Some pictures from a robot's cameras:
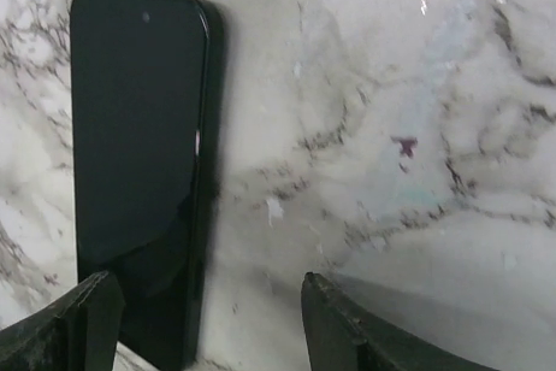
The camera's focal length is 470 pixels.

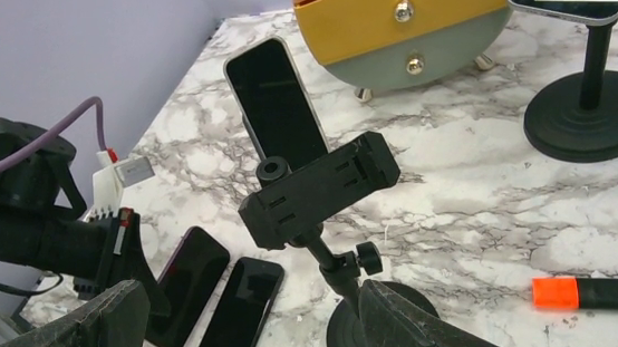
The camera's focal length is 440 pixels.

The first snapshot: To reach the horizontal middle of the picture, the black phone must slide right.
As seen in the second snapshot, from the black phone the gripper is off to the right.
